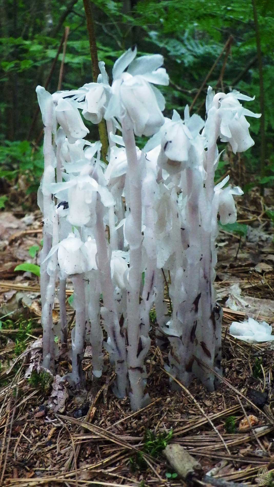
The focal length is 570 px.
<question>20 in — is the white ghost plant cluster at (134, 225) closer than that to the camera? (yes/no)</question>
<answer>Yes.</answer>
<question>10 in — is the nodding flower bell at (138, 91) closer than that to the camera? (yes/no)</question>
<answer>Yes.</answer>
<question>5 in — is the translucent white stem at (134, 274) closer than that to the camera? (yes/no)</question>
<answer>No.</answer>
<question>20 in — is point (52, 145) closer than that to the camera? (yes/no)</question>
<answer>Yes.</answer>
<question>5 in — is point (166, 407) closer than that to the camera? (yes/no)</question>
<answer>No.</answer>
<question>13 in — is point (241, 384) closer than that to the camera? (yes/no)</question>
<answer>Yes.</answer>
